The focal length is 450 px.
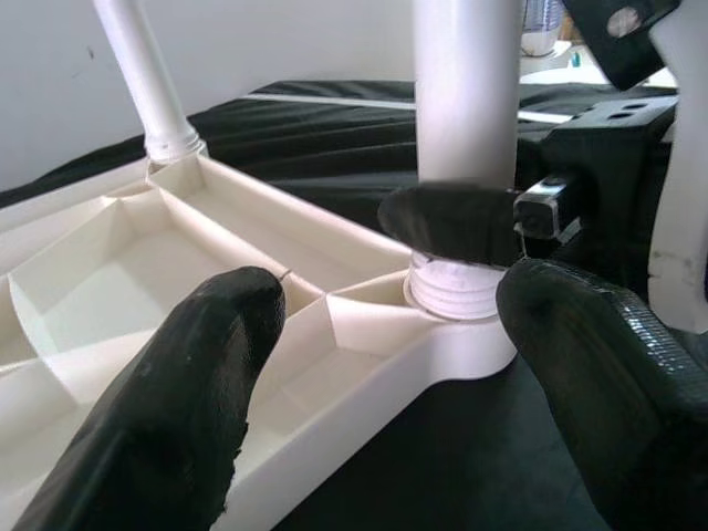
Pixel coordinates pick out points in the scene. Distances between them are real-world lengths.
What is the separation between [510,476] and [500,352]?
2.05 inches

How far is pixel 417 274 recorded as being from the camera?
19.9cm

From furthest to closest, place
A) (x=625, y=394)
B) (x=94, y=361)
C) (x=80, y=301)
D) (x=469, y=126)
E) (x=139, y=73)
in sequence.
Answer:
(x=139, y=73) > (x=80, y=301) > (x=94, y=361) > (x=469, y=126) > (x=625, y=394)

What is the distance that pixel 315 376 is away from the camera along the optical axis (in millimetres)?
209

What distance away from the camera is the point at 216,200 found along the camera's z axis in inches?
14.32

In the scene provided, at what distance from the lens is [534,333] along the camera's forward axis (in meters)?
0.09

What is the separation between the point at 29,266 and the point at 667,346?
0.33 meters

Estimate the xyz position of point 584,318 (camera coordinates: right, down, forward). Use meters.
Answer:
(0.035, 0.008, 0.070)

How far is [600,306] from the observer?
0.07m

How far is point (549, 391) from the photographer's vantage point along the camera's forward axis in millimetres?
82

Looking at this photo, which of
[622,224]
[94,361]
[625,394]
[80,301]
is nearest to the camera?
[625,394]

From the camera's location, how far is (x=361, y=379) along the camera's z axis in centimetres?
16.8

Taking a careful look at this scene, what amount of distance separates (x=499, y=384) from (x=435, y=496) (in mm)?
58

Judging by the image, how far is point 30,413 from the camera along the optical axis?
19.8 centimetres

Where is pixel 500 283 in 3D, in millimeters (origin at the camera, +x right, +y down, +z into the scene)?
(31, 4, 101)

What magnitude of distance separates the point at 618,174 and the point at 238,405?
106mm

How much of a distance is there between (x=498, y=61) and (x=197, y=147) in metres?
0.31

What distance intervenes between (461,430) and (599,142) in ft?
0.40

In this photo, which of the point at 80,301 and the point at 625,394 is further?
the point at 80,301

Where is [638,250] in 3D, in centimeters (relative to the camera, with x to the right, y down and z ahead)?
(7.2, -0.4, 11.7)

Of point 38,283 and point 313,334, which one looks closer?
point 313,334

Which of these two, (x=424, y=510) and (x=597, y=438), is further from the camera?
(x=424, y=510)

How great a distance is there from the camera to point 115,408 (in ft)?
0.19
